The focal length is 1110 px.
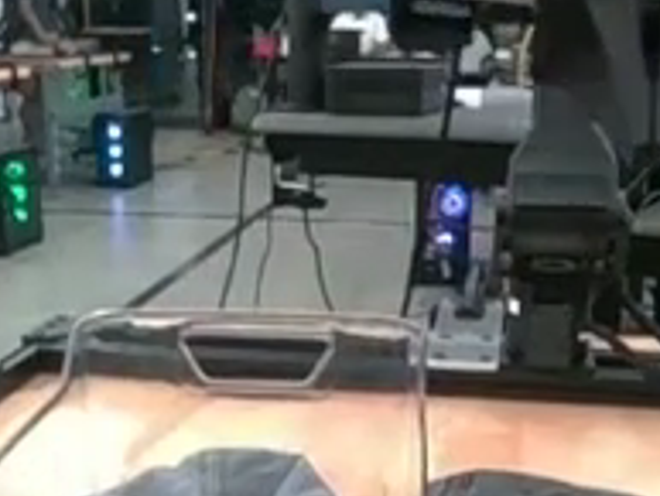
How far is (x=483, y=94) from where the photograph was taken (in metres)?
1.295

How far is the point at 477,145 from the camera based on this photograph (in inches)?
45.29

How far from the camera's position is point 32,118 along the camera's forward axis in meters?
5.555

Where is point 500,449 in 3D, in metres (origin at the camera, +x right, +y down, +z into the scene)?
(0.105, 0.124, 0.669)

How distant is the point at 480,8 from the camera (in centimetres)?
41.7

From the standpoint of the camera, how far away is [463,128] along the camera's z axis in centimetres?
119.5

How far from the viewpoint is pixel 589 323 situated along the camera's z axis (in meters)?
0.799

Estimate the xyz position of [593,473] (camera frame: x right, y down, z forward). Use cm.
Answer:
(15.4, 13.2, 63.2)

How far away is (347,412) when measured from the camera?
0.731 meters

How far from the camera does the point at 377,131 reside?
122.3 cm

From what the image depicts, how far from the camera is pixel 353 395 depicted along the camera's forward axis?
2.529 ft
